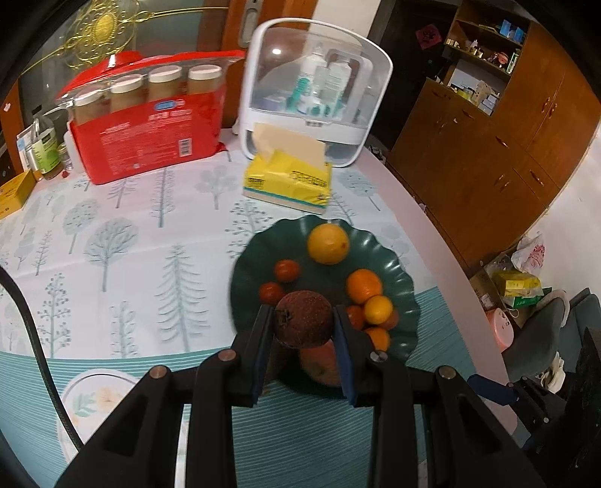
From the camera, how far is point <220, 412> (meters)? 0.050m
From the camera, how far is point <453, 224> (meters)? 1.493m
From the camera, how far is point <416, 148> (meters)? 1.677m
From the camera, how far is point <195, 398> (meters)? 0.054m
From the camera, how far is point <140, 201> (meters)? 0.312m
From the camera, how far is point <180, 185> (meters)? 0.351m
What's the depth of point <456, 171> in this frame (meters)? 1.381m
Calculate the distance from point <220, 412> to point <453, 224>. Answer in meters. 1.909m
